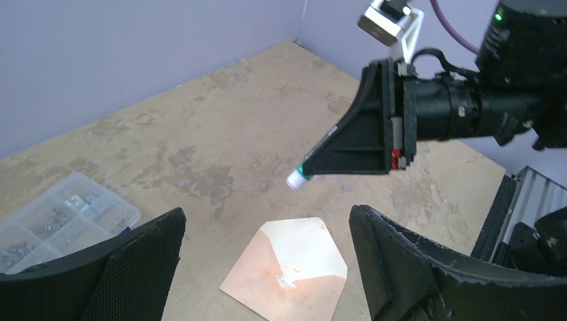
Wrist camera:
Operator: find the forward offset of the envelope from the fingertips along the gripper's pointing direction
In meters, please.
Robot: Around 0.077 m to go.
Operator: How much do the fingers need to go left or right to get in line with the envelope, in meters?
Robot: About 0.006 m right, I think.
